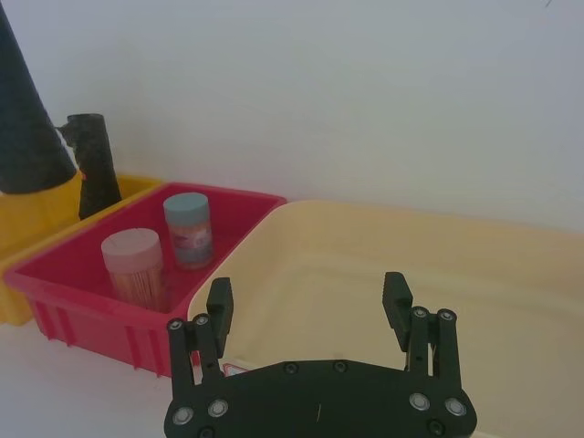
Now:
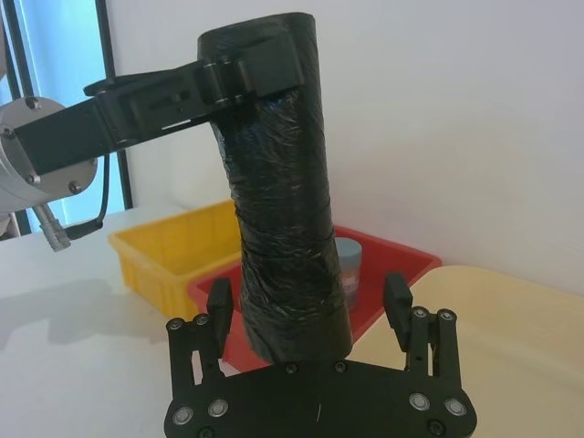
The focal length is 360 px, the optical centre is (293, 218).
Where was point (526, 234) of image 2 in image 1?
[348, 161]
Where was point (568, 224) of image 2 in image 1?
[377, 146]
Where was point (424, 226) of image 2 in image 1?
[265, 169]
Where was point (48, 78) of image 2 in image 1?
out of view
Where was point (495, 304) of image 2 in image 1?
[332, 228]
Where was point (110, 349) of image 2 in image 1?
out of view
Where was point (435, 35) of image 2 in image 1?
out of view
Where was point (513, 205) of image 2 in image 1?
[334, 137]
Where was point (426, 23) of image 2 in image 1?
out of view
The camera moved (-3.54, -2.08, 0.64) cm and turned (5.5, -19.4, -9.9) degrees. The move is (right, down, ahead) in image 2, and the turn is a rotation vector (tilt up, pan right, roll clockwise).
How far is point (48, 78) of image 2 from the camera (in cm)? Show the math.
Same point in image 1: out of view, so can't triangulate
Depth ≈ 114.8 cm
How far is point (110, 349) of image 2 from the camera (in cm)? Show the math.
Same point in image 1: out of view, so can't triangulate
Depth ≈ 37.5 cm
